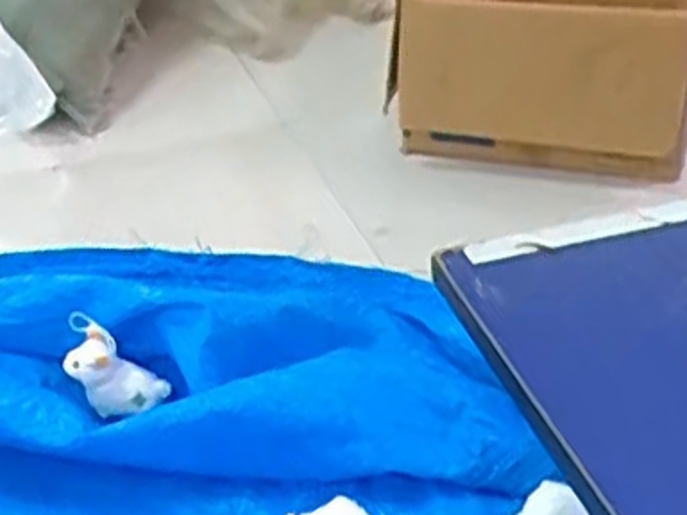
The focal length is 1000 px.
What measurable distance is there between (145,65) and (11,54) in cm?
66.8

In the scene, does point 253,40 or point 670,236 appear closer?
point 670,236

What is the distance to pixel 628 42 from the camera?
5.331 feet

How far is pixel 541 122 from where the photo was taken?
5.629 feet

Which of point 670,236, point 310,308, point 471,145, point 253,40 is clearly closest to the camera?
point 670,236

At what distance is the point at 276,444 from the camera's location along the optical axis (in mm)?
1090

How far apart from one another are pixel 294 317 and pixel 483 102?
62.7 cm

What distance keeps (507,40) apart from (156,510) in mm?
981

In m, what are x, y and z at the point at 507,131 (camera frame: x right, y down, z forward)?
(0.279, -0.216, 1.726)

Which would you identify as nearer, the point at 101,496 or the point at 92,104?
the point at 101,496

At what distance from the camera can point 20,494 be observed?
1065mm

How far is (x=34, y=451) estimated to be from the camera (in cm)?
106.8

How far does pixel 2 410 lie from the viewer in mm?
1057

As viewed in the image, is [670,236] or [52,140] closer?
[670,236]

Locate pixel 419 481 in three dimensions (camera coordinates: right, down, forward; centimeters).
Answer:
(8.3, 24.6, 111.5)

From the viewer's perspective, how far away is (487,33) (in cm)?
164.9

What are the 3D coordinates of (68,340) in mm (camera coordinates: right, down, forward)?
(-324, 98, 1170)

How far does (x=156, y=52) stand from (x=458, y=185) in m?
0.902

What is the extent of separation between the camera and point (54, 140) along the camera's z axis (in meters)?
1.699

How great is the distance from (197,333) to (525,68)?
2.596 feet

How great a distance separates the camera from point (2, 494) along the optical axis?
1062 mm

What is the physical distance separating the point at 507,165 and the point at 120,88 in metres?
0.931

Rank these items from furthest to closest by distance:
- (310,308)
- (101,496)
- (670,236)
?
(310,308), (101,496), (670,236)
